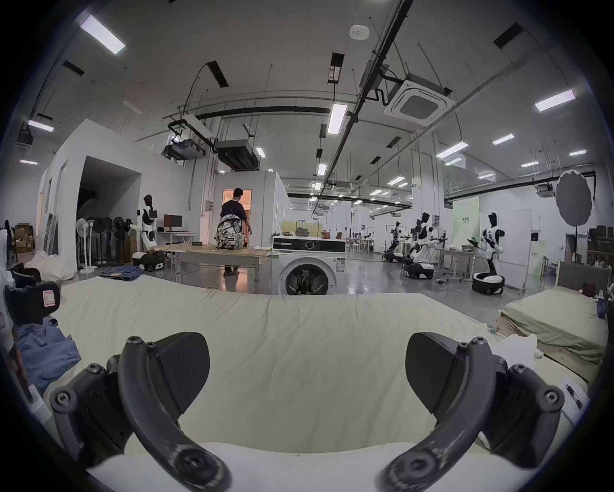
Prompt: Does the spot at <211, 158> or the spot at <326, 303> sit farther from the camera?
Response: The spot at <211, 158>

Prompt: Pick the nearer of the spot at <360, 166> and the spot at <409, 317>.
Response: The spot at <409, 317>

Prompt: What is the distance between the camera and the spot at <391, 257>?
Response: 6.09 meters

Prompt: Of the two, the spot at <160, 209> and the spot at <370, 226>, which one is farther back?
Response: The spot at <370, 226>

